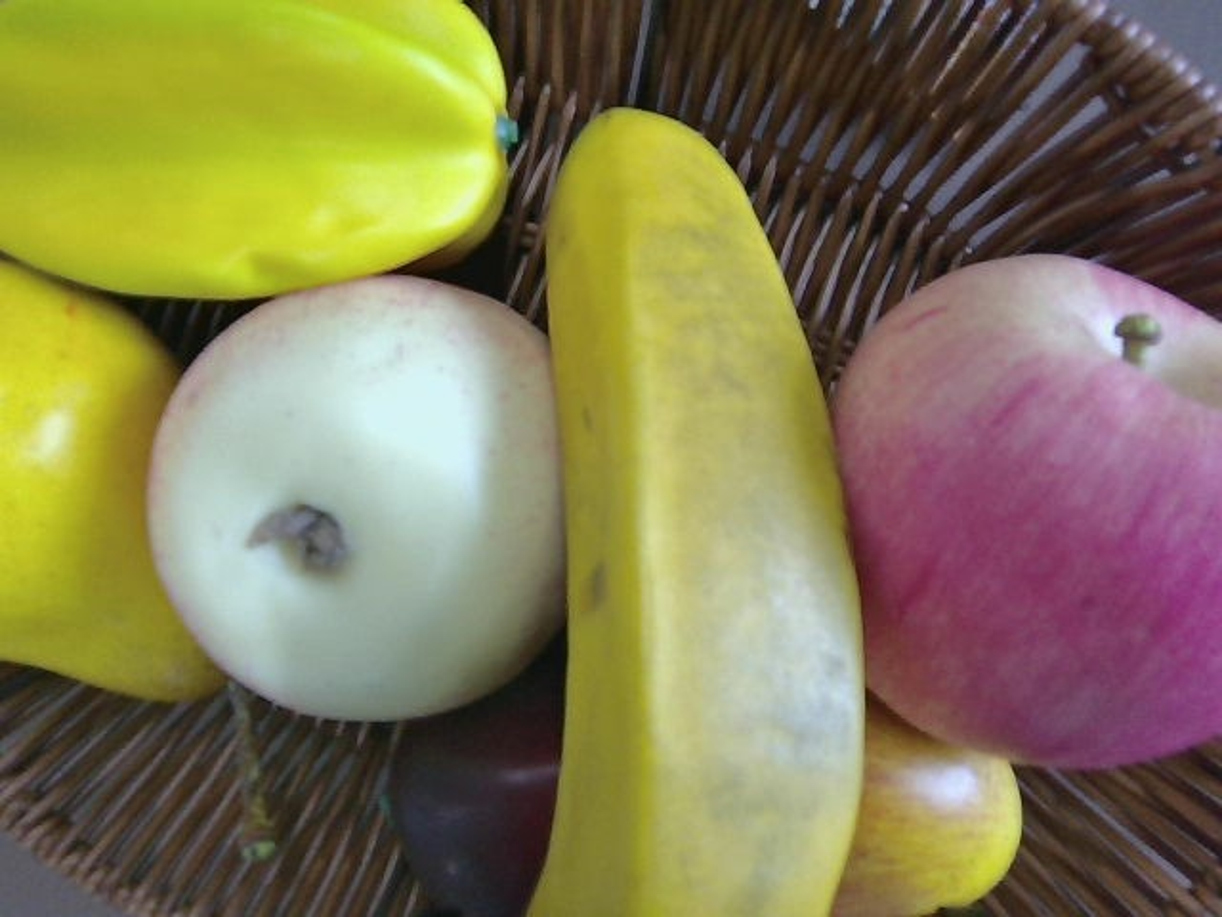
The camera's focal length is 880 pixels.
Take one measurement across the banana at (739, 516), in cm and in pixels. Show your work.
Physical size: about 4.0 cm
Edges: (568, 512), (844, 520)
Apparent size = sqrt((844 - 568)^2 + (520 - 512)^2) = 276 px
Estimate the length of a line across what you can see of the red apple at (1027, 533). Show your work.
Physical size: about 7.8 cm
Edges: (1027, 256), (1027, 763)
Apparent size = 763 - 256 = 507 px
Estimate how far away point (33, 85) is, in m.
0.146
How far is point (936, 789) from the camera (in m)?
0.149
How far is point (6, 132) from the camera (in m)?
0.149
